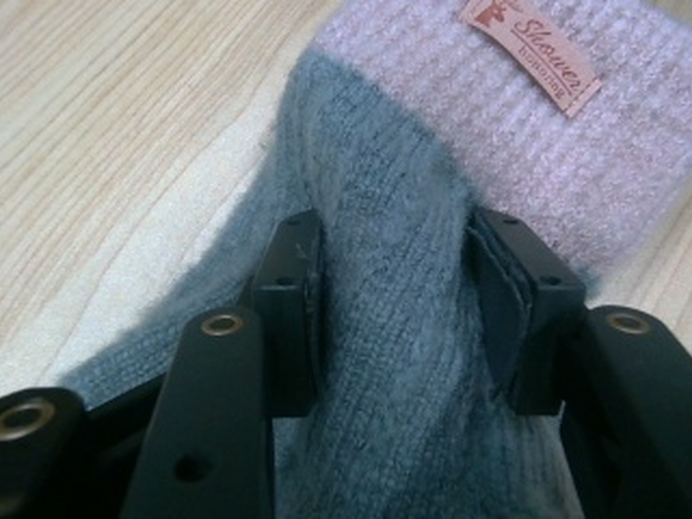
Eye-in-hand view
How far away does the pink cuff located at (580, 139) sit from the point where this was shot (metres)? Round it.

approx. 0.10 m

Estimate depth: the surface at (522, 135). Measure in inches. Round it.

approx. 4 in

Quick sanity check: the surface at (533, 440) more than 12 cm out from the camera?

no

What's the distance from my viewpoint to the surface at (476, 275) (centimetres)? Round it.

approx. 9 cm

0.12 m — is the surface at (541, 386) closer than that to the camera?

yes

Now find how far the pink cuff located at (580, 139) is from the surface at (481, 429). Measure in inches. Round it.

approx. 3 in

